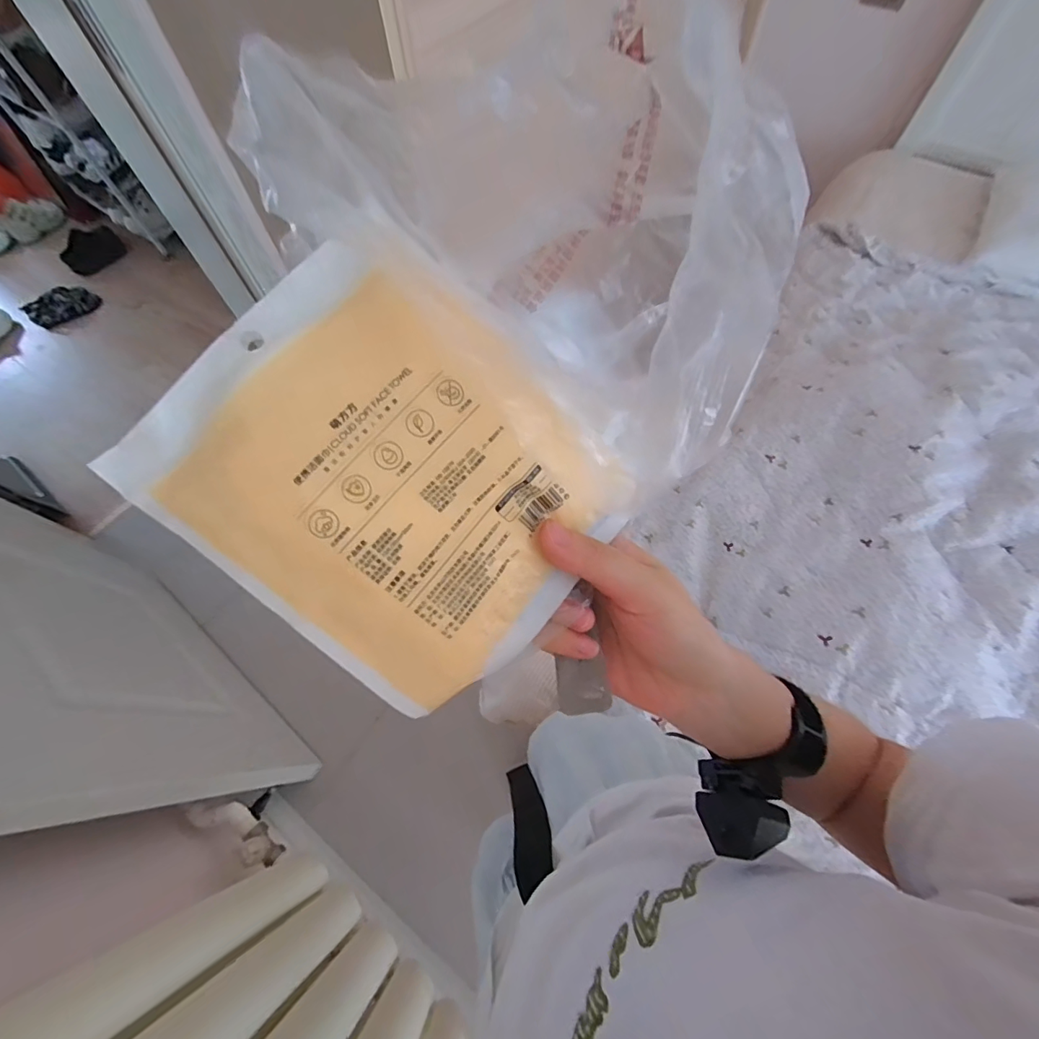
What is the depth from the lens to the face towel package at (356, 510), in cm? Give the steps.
Edge pixels: (220, 336), (554, 615)
Physical size across the view ≈ 16.7 cm
Apparent size = √((554 - 220)² + (615 - 336)²) = 435 px
Focal length ≈ 460 px
Depth = focal length × physical size / apparent size = 460 × 16.7 / 435 = 17.7 cm
